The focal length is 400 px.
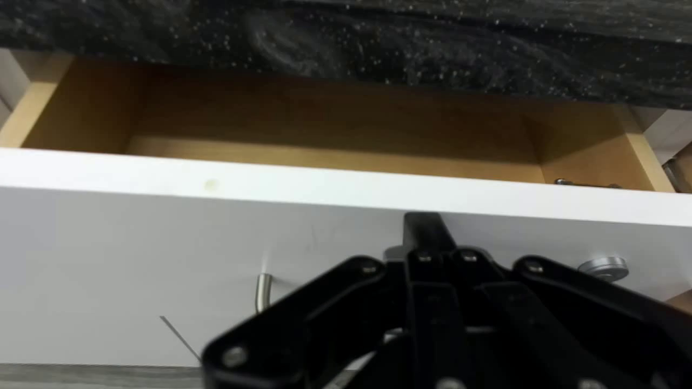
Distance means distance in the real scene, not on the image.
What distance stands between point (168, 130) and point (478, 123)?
0.815 feet

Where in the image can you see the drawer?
(324, 185)

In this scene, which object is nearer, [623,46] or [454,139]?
[623,46]

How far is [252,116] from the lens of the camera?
1.039 ft

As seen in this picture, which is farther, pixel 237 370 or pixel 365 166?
pixel 365 166

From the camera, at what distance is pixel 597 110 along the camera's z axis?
267mm

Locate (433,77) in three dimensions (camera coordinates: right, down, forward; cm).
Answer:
(4.1, -5.8, 19.2)

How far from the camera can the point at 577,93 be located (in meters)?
0.201

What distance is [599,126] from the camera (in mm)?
264

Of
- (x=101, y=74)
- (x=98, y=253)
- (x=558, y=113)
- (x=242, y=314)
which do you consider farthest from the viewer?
(x=558, y=113)

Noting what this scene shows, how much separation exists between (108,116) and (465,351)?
0.275m

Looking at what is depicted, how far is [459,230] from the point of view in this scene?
0.554 feet

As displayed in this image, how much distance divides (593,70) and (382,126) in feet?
0.531

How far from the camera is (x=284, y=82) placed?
1.130ft

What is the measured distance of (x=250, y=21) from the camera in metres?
0.168

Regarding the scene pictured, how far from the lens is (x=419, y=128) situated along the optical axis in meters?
0.327

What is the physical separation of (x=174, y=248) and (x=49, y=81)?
0.127 m

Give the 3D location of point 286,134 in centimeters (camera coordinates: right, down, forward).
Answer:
(-4.8, -4.9, 31.1)
